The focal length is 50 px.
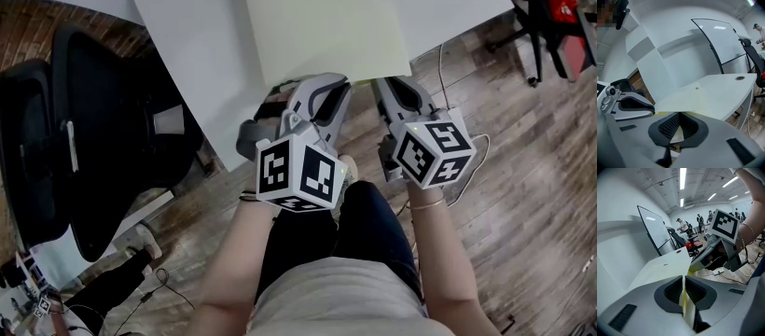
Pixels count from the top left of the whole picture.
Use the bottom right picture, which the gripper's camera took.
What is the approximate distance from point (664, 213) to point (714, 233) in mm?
4017

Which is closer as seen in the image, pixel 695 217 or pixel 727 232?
pixel 727 232

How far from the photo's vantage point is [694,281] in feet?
0.244

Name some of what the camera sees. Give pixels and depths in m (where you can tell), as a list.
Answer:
- folder (688, 307)
- whiteboard (654, 230): 0.881 m

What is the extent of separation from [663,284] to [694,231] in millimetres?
4794

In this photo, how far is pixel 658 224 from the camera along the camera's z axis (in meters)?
1.119

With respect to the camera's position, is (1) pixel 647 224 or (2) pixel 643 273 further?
(1) pixel 647 224

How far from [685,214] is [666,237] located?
4.085 m

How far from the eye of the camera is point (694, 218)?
3.970 meters

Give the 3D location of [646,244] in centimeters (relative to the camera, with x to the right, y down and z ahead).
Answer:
(-73.4, -14.7, 92.6)

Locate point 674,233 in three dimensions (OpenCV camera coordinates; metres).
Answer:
(-0.184, -0.503, 1.284)

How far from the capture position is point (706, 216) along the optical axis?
378.6cm

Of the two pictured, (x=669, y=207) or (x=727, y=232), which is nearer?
(x=727, y=232)

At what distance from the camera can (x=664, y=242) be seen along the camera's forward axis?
114.8 centimetres

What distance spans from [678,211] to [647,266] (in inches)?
206.13

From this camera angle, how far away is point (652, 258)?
38.06 inches

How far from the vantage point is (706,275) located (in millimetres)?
884

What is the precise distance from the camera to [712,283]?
0.198ft
